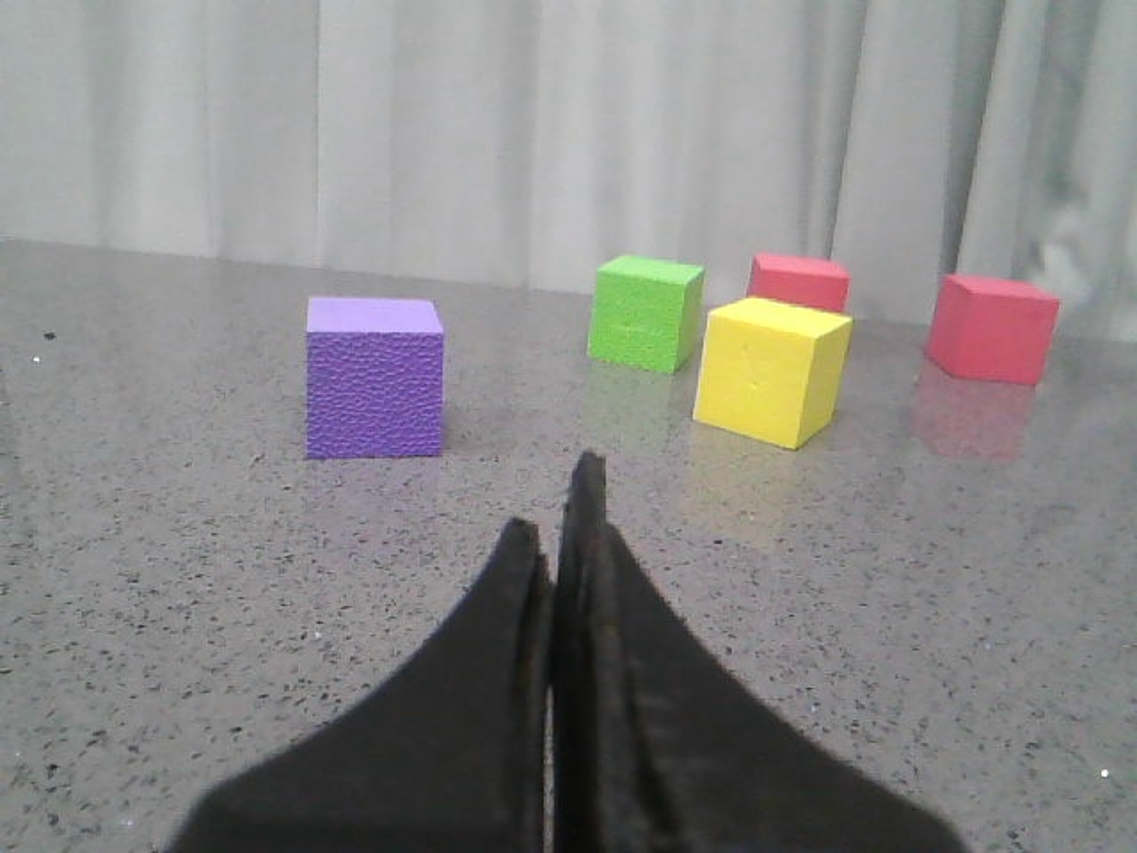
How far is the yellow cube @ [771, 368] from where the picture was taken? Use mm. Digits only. 455
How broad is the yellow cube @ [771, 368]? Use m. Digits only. 0.078
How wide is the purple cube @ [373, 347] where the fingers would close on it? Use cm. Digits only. 5.8
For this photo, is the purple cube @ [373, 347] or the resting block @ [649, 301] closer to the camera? purple cube
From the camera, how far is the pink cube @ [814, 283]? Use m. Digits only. 0.614
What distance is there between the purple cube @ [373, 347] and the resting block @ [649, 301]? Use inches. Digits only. 8.8
